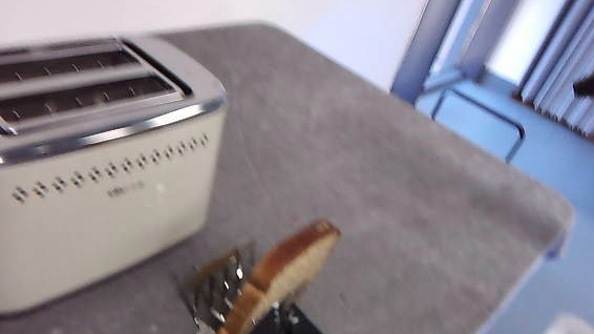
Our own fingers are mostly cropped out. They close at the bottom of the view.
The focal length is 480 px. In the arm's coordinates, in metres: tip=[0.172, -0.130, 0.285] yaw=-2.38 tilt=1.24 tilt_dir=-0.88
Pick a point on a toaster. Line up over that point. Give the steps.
Toaster: pixel (82, 144)
Spot straight below the gripper: below the image
Gap right in the image ≈ -0.125 m
Gap up in the image ≈ 0.209 m
Image right, in the arm's axes = (cos(yaw), sin(yaw)) = (cos(-2.38), sin(-2.38)) = (-0.724, -0.690)
Image up, in the arm's axes = (-sin(yaw), cos(yaw)) = (0.690, -0.724)
Move = gap right · image right + gap up · image up = -0.125 · (-0.724, -0.690) + 0.209 · (0.690, -0.724) = (0.235, -0.065) m
Target = tip + move = (0.172, -0.130) + (0.235, -0.065) = (0.407, -0.195) m
Length of the move = √(0.235² + (-0.065)²) = 0.244 m
Lined up before the move (within 0.02 m)? 0.244 ≥ 0.02, so no
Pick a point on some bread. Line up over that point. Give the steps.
Bread: pixel (292, 265)
Spot straight below the gripper: below the image
Gap right in the image ≈ 0.036 m
Gap up in the image ≈ 0.171 m
Image right, in the arm's axes = (cos(yaw), sin(yaw)) = (cos(-2.38), sin(-2.38)) = (-0.724, -0.690)
Image up, in the arm's axes = (-sin(yaw), cos(yaw)) = (0.690, -0.724)
Move = gap right · image right + gap up · image up = 0.036 · (-0.724, -0.690) + 0.171 · (0.690, -0.724) = (0.092, -0.149) m
Target = tip + move = (0.172, -0.130) + (0.092, -0.149) = (0.264, -0.279) m
Length of the move = √(0.092² + (-0.149)²) = 0.175 m
Lined up before the move (within 0.02 m)? 0.175 ≥ 0.02, so no
